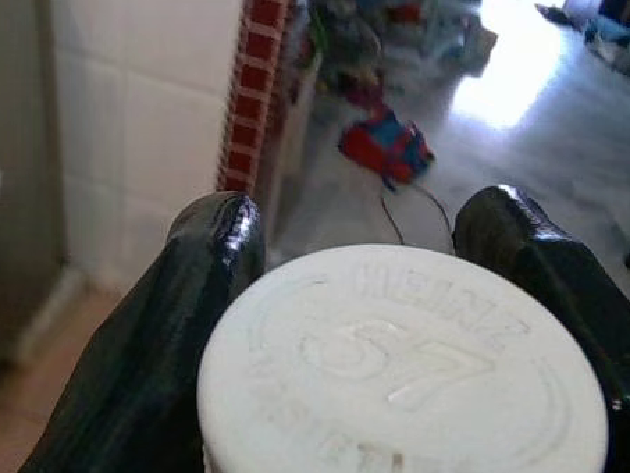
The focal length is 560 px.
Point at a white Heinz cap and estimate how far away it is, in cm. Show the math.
Pixel: (381, 381)
Endpoints: (199, 382), (595, 382)
Apparent span = 595 - 199 = 396 px
Real span ≈ 4.0 cm
Distance = focal length × real span / apparent span = 560 × 4.0 / 396 = 5.7 cm
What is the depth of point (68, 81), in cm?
89.1
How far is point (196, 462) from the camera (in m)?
0.059
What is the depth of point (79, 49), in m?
0.865
